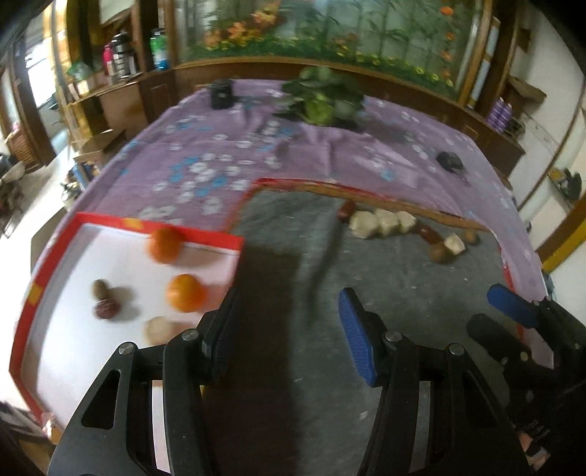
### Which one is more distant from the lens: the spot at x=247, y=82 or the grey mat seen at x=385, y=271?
spot at x=247, y=82

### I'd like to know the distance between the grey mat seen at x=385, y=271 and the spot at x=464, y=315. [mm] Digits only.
116

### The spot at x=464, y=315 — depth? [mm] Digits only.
188

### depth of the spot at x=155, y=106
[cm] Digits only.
107.8

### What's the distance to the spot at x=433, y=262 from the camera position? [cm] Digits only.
22.6

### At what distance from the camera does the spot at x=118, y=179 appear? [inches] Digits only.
11.3

